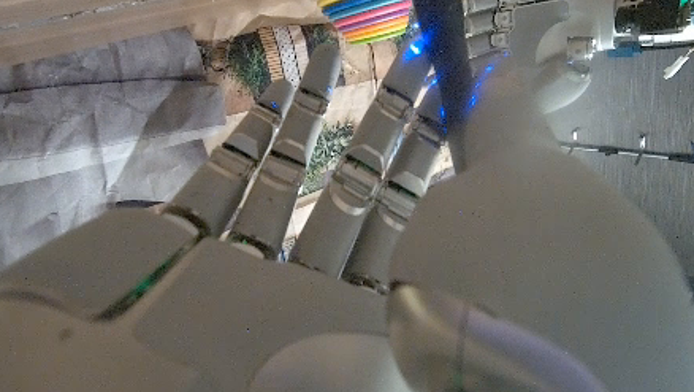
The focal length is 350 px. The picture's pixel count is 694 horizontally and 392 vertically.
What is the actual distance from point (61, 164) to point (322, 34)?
1.634ft

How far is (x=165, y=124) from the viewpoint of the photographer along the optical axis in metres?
0.59

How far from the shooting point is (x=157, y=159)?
592 mm

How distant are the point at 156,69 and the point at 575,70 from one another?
1.925ft

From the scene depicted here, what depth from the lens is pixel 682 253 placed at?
1.79 metres

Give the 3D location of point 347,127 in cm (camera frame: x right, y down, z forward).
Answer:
(0.0, -13.9, 76.4)

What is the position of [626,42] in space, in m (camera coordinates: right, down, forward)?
(0.238, -0.122, 0.306)

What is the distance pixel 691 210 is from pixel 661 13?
1.96 metres

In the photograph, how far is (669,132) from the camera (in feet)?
5.35

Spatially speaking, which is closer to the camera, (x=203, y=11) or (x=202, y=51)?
(x=203, y=11)

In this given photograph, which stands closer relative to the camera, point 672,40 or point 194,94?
point 672,40

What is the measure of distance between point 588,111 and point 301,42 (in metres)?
1.80

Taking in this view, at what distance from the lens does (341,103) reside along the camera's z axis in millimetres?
745

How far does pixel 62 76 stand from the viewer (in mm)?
497

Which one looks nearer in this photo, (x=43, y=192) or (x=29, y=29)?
(x=29, y=29)

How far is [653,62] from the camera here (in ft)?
5.17

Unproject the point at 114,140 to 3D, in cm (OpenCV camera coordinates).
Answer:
(-38.3, -8.5, 56.0)

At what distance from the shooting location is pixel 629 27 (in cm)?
29.0

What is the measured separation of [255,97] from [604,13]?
1.684ft

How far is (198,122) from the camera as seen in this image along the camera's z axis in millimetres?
597

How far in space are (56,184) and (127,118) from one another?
0.14m

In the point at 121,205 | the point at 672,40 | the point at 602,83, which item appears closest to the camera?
the point at 672,40

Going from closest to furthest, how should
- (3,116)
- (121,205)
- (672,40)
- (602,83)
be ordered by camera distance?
1. (672,40)
2. (3,116)
3. (121,205)
4. (602,83)
